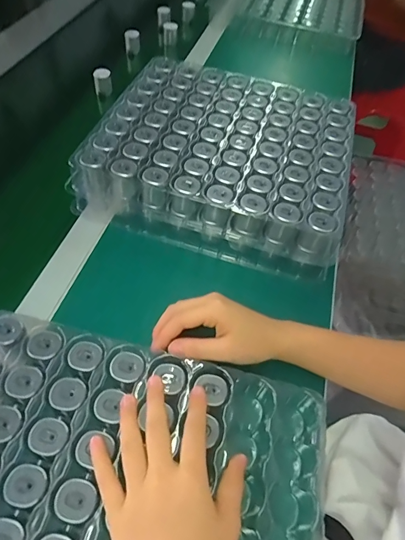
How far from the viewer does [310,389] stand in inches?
13.43

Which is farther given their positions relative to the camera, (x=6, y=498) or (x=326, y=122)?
(x=326, y=122)

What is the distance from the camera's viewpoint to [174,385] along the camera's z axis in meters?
0.335

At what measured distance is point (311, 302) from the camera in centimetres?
48.7

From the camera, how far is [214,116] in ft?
1.748

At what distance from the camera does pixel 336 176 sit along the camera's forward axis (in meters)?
0.470

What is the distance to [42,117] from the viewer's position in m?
1.532

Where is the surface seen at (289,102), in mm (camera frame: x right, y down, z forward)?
(134, -258, 577)

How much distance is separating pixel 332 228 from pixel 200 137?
0.214m

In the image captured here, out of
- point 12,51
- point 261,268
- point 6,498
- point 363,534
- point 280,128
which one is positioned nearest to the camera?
point 6,498

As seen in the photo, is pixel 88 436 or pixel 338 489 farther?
pixel 338 489

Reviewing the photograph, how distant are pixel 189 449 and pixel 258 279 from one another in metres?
0.250

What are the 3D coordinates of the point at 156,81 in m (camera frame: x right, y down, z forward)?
(-0.071, -0.294, 0.584)

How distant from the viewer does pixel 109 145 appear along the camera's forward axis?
0.474 meters

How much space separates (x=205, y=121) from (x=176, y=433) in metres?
0.401

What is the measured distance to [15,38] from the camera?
1384 mm

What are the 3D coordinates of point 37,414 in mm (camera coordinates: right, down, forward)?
(-136, 118, 308)

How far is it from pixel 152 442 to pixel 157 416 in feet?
0.067

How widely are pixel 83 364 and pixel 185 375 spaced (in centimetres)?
9.4

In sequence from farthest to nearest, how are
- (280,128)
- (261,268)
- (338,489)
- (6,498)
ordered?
1. (280,128)
2. (261,268)
3. (338,489)
4. (6,498)

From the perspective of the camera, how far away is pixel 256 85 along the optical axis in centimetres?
59.5

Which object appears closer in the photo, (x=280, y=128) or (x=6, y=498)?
(x=6, y=498)

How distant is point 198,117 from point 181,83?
3.80 inches
